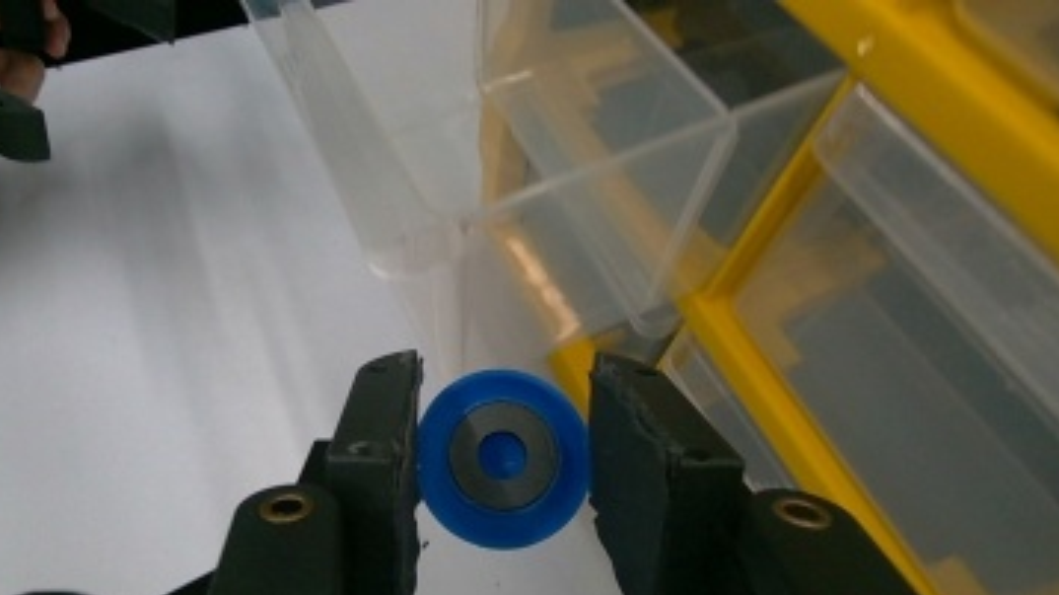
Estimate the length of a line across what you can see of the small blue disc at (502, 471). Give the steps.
Physical span ≈ 2.4 cm
Opposite edges: (502, 371), (502, 549)
Apparent span = 549 - 371 = 178 px
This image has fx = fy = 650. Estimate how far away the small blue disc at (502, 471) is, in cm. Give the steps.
Distance from the camera = focal length * physical span / apparent span = 650 * 2.4 / 178 = 8.8 cm
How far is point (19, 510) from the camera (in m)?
0.29
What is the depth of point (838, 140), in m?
0.13
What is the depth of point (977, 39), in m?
0.11
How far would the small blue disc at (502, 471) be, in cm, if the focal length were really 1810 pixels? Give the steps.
Distance from the camera = focal length * physical span / apparent span = 1810 * 2.4 / 178 = 24.4 cm
